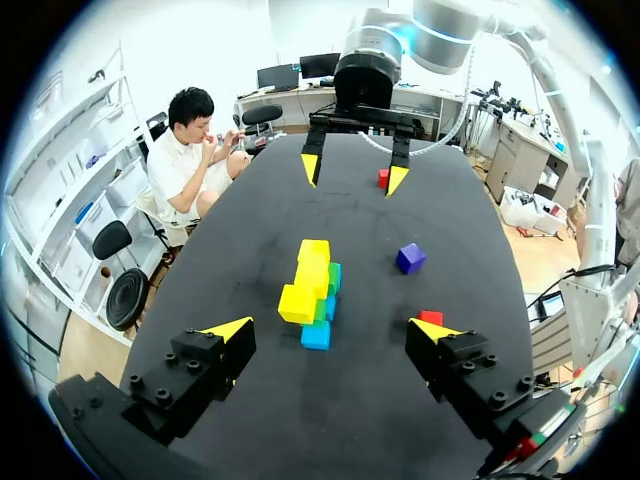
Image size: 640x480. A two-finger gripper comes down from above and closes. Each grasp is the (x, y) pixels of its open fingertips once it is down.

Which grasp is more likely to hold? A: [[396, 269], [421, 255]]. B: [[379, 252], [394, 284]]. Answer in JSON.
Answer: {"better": "A", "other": "misses"}

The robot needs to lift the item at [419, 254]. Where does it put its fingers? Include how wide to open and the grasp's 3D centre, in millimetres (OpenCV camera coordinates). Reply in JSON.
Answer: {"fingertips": [[392, 247], [425, 278]], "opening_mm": 76, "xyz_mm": [124, 28, 312]}

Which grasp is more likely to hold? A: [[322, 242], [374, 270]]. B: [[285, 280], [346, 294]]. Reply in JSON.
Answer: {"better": "B", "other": "slips"}

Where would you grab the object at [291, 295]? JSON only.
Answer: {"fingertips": [[283, 279], [347, 299]]}

